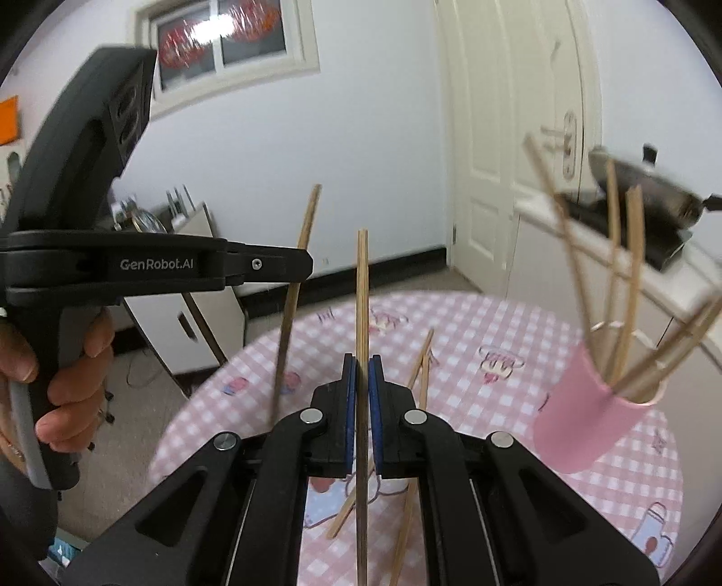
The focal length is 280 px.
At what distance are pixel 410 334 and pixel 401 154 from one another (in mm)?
1359

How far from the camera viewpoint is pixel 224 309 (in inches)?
48.61

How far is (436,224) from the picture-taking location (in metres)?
1.682

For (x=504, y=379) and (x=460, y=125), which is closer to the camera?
(x=504, y=379)

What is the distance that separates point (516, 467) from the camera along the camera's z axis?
0.054 m

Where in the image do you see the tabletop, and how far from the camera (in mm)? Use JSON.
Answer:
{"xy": [519, 324], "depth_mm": 309}

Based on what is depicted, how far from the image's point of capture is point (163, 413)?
39.83 inches

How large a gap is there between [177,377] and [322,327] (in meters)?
1.079

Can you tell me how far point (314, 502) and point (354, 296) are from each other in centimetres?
146.1

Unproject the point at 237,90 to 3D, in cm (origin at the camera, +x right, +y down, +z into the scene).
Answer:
(-60.0, -100.7, 100.6)

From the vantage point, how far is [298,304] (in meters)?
1.636

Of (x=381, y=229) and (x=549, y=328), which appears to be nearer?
(x=549, y=328)

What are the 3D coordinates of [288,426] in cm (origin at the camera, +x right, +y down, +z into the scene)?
(-2.1, 3.9, 7.5)

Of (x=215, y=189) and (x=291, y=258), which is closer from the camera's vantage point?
(x=291, y=258)

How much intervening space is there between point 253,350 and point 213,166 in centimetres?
127.8

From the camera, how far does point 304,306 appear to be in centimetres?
160.0

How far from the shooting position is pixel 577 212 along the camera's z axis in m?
0.390

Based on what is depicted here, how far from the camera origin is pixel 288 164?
4.236 feet
